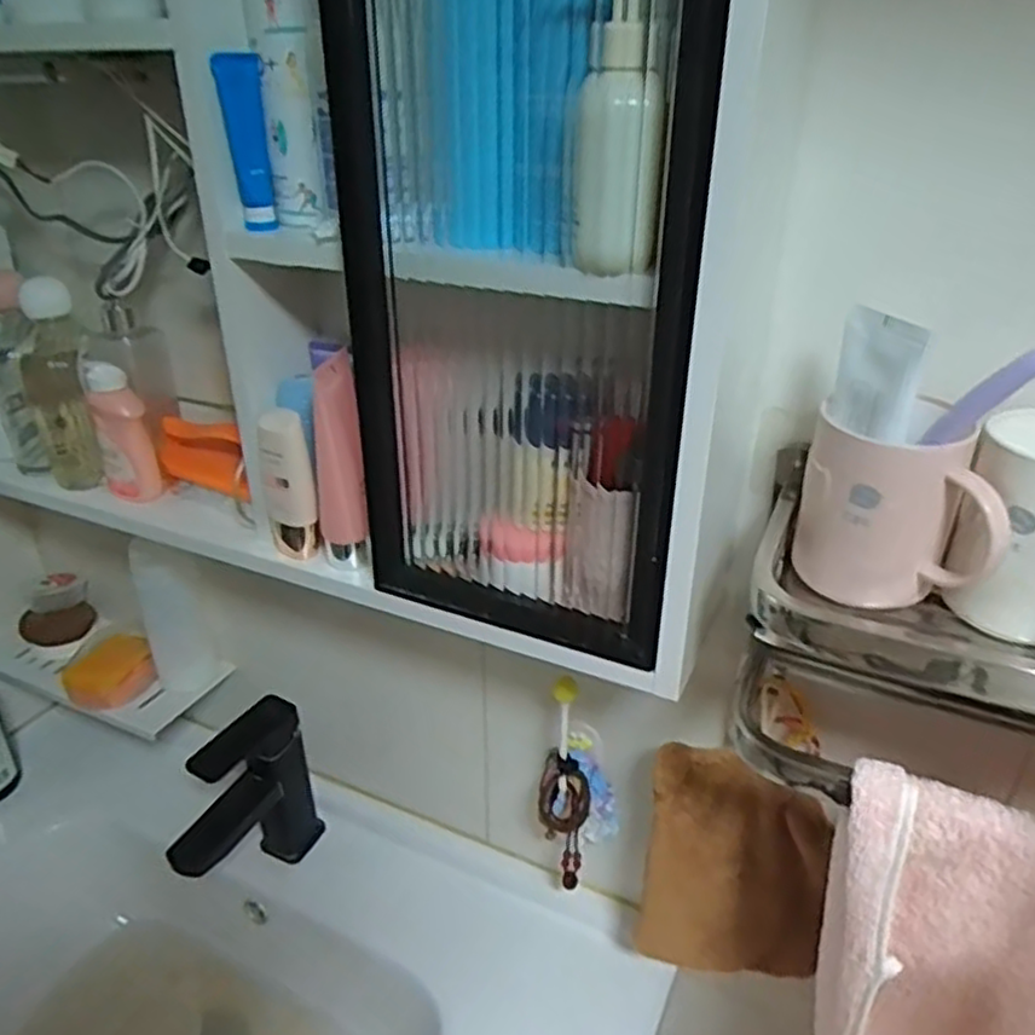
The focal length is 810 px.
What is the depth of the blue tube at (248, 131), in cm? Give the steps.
Endpoints: (233, 52), (254, 232)
Physical size ≈ 11.2 cm
Apparent size = sqrt((254 - 233)^2 + (232 - 52)^2) = 181 px
Depth = focal length * physical size / apparent size = 810 * 11.2 / 181 = 50.1 cm
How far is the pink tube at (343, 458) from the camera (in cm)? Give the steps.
Endpoints: (329, 354), (346, 568)
Physical size ≈ 14.8 cm
Apparent size = sqrt((346 - 329)^2 + (568 - 354)^2) = 215 px
Depth = focal length * physical size / apparent size = 810 * 14.8 / 215 = 55.8 cm
